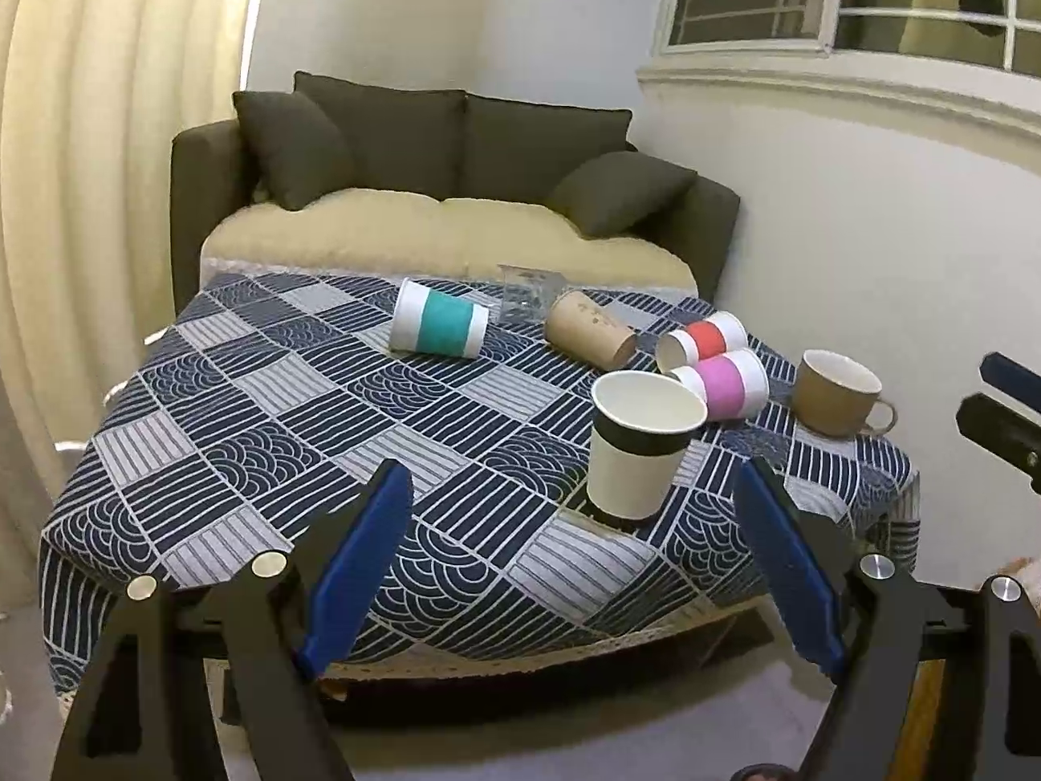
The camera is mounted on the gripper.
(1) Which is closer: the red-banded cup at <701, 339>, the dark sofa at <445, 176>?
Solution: The red-banded cup
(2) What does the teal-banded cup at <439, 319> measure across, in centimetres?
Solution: Approx. 6.2 cm
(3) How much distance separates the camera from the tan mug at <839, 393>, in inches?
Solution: Approx. 18.2 in
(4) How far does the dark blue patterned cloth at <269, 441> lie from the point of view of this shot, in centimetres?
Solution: Approx. 32.0 cm
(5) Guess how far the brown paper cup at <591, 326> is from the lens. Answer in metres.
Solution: Approx. 0.527 m
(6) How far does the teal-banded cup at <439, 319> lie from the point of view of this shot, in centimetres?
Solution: Approx. 46.8 cm
